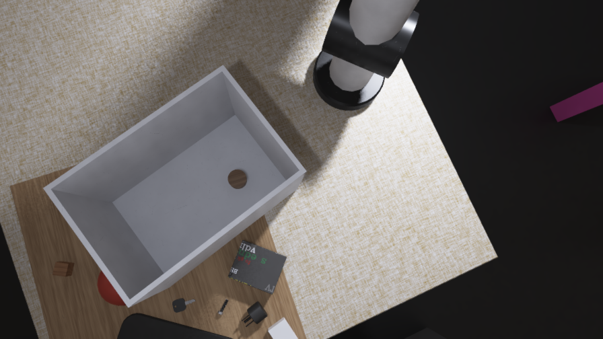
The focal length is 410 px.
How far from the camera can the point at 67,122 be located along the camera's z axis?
791mm

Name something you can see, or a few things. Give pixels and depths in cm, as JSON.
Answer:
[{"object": "key", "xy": [181, 305], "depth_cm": 74.8}, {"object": "cube", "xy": [63, 268], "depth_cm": 72.5}, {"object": "plug", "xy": [256, 313], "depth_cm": 73.1}, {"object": "box", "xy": [257, 267], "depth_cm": 74.4}]

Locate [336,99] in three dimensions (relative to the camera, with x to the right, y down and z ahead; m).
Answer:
(0.069, -0.138, 0.801)

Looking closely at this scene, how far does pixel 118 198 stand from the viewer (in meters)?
0.77

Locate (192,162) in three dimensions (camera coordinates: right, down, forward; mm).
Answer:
(-212, -14, 792)

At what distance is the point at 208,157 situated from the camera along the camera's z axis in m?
0.80

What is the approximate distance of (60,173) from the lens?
0.77 m

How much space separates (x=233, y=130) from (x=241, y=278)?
0.932 feet

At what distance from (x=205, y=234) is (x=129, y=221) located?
0.14 m

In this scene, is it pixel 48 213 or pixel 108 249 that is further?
pixel 48 213

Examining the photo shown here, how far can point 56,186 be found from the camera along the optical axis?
0.56 meters

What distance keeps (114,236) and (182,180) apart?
0.562 feet

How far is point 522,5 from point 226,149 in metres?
1.64

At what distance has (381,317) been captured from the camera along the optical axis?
153.3 centimetres

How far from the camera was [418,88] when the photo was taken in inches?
66.65

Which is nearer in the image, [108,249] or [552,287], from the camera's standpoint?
[108,249]

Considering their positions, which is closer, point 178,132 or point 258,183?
point 178,132

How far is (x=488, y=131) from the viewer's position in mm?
1684
